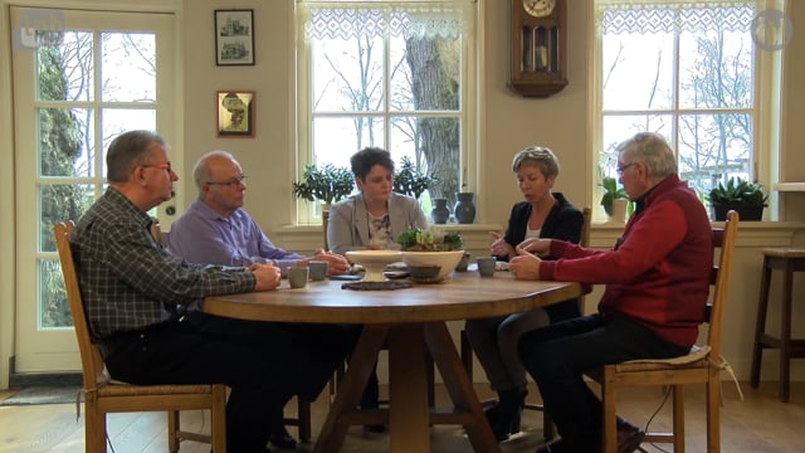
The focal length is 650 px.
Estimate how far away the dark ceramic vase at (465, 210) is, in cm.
338.5
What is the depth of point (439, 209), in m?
3.408
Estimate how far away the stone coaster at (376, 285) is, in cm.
178.1
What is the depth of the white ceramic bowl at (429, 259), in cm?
185.0
